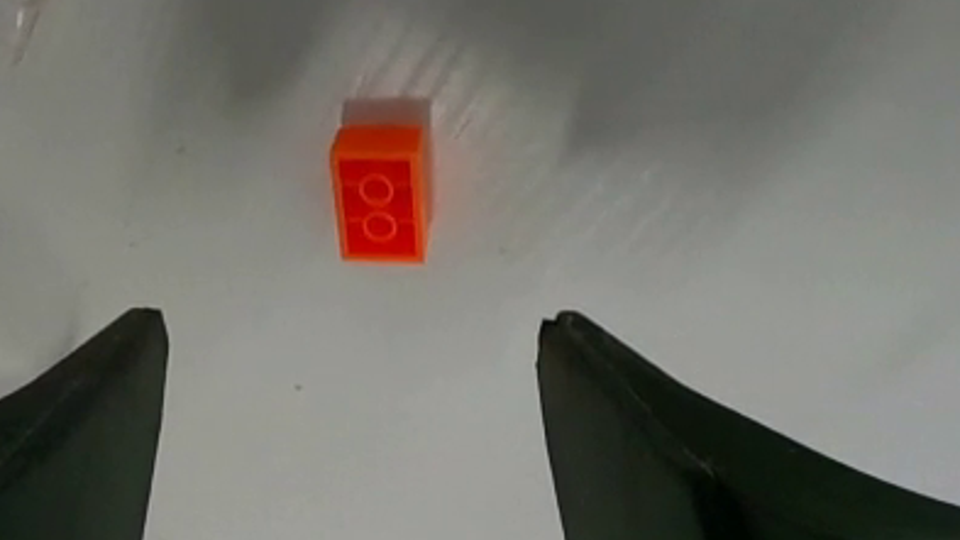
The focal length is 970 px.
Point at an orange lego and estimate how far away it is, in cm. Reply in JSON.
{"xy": [379, 160], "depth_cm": 16.8}
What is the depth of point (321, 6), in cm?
16.4
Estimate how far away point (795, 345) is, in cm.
18.5
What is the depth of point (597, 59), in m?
0.16
